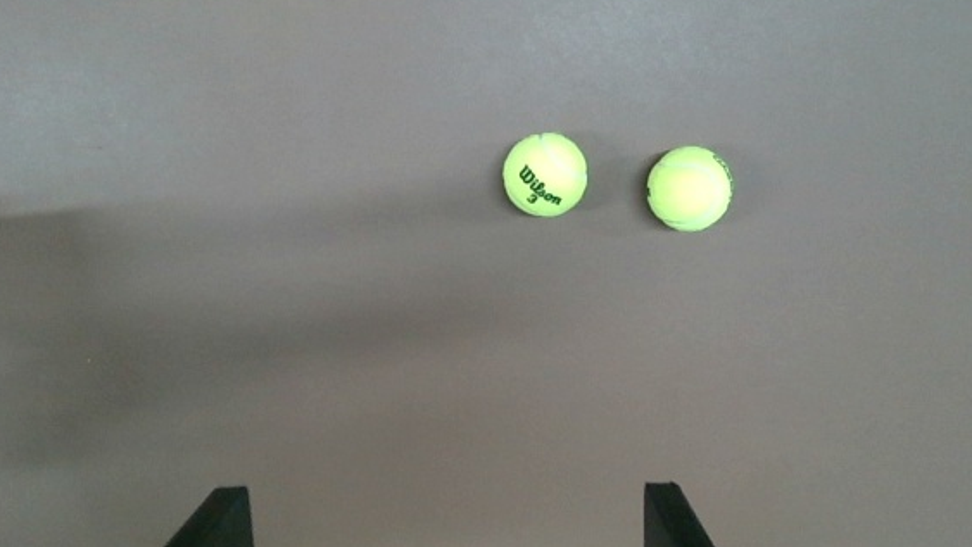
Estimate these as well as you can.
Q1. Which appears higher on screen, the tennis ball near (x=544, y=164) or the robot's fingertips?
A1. The tennis ball near (x=544, y=164)

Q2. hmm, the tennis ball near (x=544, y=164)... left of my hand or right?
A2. Right

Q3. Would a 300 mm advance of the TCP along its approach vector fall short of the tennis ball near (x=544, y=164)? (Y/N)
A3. Y

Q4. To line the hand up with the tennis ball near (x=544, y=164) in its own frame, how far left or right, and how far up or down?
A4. 54 mm to the right, then 86 mm up

